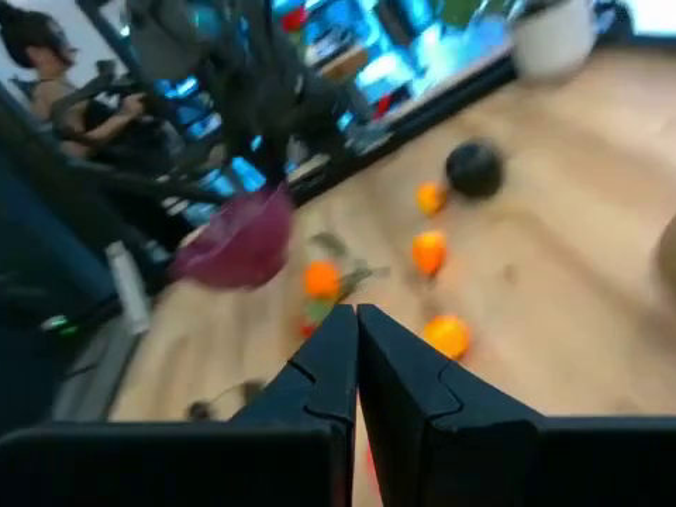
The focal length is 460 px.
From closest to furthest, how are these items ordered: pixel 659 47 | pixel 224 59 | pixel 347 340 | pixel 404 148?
pixel 347 340 → pixel 224 59 → pixel 659 47 → pixel 404 148

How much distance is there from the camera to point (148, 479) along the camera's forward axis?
0.118 feet

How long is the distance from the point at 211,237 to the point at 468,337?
302 mm

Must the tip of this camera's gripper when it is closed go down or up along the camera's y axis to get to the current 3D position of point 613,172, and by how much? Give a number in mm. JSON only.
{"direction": "up", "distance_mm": 86}

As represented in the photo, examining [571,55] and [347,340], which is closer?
[347,340]

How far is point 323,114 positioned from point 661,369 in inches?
20.62

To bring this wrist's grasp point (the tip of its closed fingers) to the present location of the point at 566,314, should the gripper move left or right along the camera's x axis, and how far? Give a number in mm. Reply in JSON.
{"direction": "right", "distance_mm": 144}

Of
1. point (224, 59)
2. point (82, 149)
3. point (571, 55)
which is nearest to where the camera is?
point (224, 59)

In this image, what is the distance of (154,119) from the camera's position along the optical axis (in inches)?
68.28

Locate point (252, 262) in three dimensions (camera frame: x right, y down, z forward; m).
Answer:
(-0.084, 0.009, 0.452)

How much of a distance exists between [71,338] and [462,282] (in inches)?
28.25

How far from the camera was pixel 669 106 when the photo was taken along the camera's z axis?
0.422 metres

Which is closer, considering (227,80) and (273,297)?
(227,80)

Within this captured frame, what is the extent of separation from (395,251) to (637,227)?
21.1 centimetres

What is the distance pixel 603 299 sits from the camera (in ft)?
0.989

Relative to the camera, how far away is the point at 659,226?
324mm

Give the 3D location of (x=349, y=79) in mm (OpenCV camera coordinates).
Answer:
(43, -652, 1723)

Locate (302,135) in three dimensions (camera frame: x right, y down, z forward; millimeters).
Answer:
(-55, -177, 691)

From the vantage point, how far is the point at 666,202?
33.8 cm

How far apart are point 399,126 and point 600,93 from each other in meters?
0.272

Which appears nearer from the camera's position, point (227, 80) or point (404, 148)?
point (227, 80)

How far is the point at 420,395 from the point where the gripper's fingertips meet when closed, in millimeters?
45

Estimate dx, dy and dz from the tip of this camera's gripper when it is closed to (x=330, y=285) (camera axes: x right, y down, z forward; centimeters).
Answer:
(-1.4, 1.2, 32.5)

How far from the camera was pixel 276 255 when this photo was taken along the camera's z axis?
1.556 ft

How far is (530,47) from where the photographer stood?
0.570 metres

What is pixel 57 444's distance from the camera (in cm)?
3.5

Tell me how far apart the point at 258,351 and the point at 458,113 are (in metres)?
0.446
